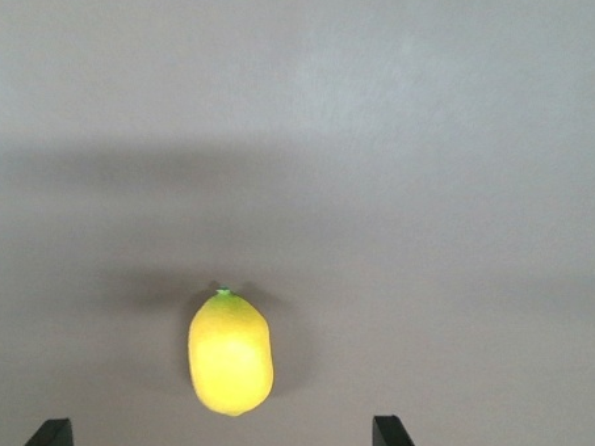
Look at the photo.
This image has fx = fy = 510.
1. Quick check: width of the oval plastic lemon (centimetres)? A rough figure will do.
approximately 6 centimeters
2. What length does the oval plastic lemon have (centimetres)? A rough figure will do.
approximately 9 centimeters
